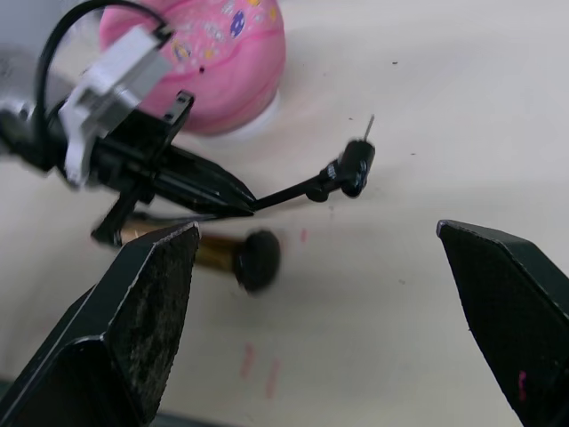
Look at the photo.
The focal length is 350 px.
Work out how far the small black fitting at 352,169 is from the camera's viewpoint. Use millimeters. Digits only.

189

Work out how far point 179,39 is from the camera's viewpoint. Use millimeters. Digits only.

315

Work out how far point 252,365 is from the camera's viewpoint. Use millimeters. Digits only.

220

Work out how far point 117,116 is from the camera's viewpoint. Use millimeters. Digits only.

177

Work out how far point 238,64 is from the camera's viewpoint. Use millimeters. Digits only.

307

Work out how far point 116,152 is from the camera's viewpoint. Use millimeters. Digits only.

198

